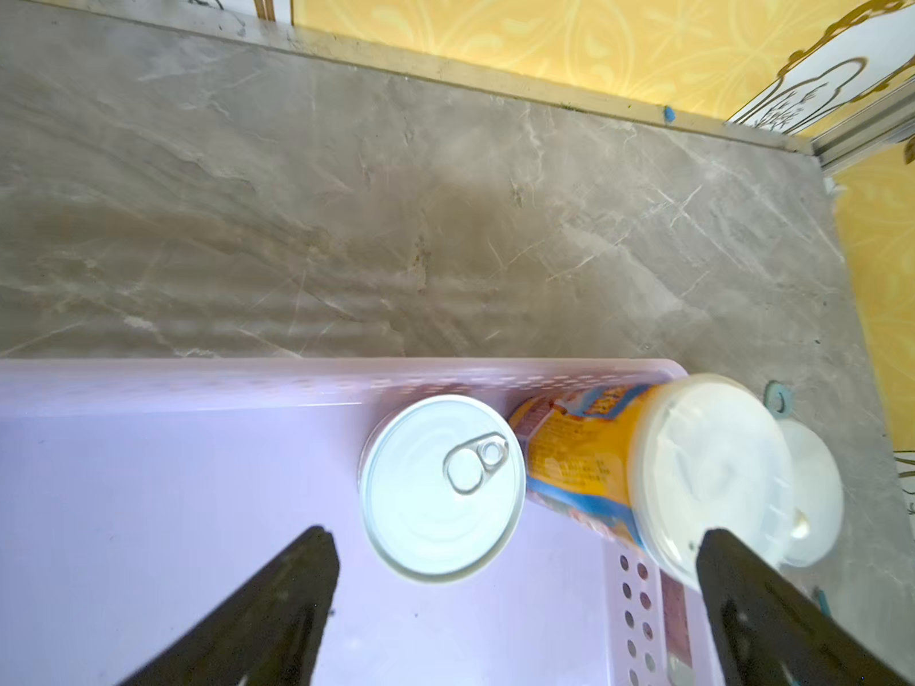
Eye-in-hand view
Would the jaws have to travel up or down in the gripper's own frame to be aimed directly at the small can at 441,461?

Down.

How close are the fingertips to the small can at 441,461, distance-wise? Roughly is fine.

8 cm.

